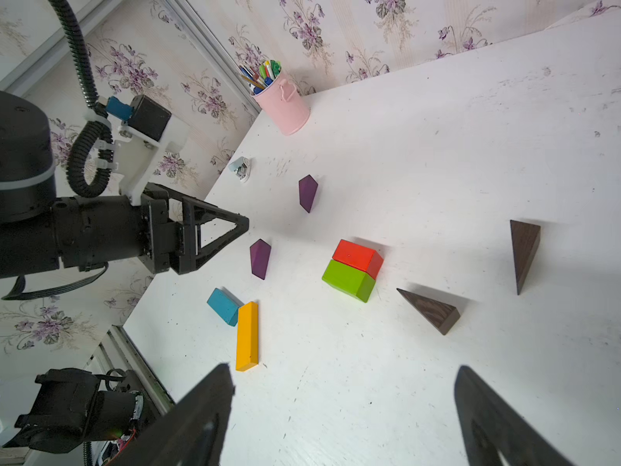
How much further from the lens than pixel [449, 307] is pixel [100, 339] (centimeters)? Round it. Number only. 45
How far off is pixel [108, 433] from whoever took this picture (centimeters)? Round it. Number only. 43
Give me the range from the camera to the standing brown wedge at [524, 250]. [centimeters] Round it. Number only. 23
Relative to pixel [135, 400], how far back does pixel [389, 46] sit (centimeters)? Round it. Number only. 9
